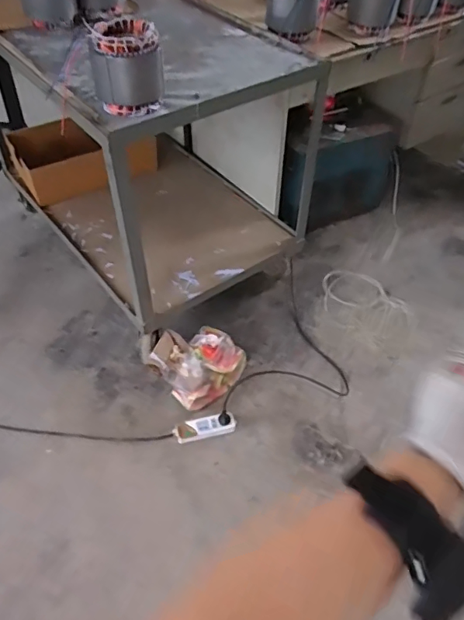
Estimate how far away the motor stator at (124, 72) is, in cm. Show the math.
Edges: (125, 15), (126, 116)
True size: about 23.1 cm
Size in the image = sqrt((126 - 125)^2 + (116 - 15)^2) = 101 px
Focal length: about 520 px
Depth = focal length * true size / size in the image = 520 * 23.1 / 101 = 118.9 cm
